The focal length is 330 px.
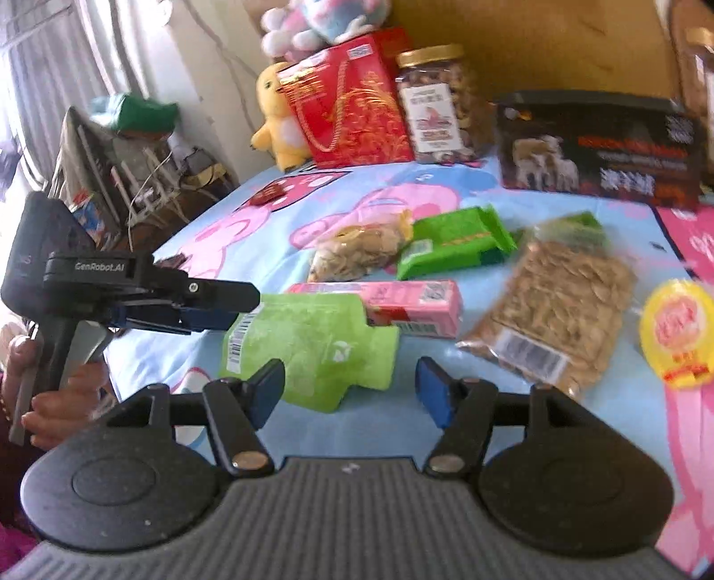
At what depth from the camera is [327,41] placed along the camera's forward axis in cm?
39.9

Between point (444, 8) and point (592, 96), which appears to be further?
point (444, 8)

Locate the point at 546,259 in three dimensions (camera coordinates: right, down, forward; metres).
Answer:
(0.110, -0.015, 0.160)

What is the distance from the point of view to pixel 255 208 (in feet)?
1.599

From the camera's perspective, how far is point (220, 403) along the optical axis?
0.075 metres

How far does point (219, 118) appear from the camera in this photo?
707mm

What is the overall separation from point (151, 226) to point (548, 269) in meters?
0.804

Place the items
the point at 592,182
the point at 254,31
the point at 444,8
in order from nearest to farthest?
the point at 592,182 < the point at 444,8 < the point at 254,31

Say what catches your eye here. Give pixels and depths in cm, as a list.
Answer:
- seed bag (558, 304): 14.0 cm
- nut jar (437, 107): 34.3 cm
- light green pouch (313, 353): 16.2 cm
- pink box (402, 304): 16.8 cm

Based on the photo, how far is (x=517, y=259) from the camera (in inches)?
7.49

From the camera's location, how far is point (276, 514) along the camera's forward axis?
0.043 metres

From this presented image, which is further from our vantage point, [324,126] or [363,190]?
[324,126]

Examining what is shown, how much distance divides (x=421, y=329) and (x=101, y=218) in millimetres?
745

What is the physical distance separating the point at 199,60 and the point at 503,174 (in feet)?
2.496

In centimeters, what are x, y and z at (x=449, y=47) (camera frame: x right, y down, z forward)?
(12.1, -28.3, 30.8)

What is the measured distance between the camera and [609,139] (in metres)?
0.179

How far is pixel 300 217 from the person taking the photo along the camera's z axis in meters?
0.376

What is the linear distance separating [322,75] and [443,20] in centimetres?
20.4
